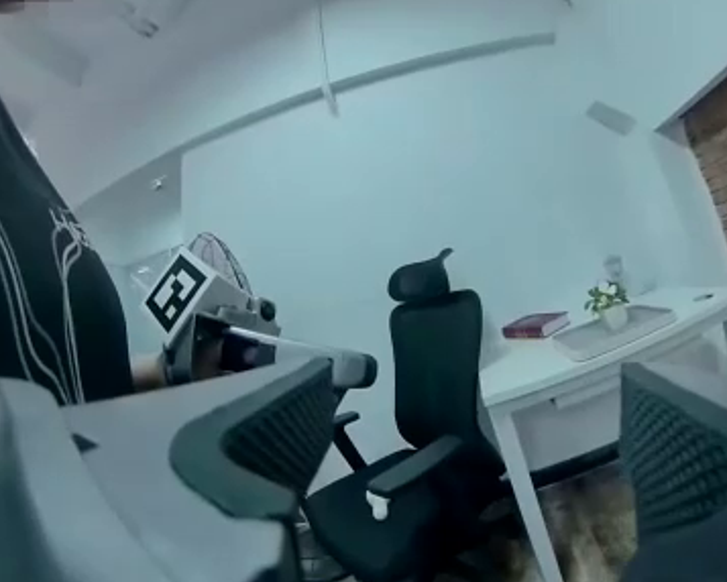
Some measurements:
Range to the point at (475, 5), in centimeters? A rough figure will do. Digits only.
108
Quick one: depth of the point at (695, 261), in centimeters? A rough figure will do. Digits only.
78
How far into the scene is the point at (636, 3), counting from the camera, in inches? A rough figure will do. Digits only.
20
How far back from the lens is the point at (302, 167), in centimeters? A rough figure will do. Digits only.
147
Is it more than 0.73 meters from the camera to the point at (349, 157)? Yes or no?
yes
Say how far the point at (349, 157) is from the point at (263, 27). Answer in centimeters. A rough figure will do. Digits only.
110
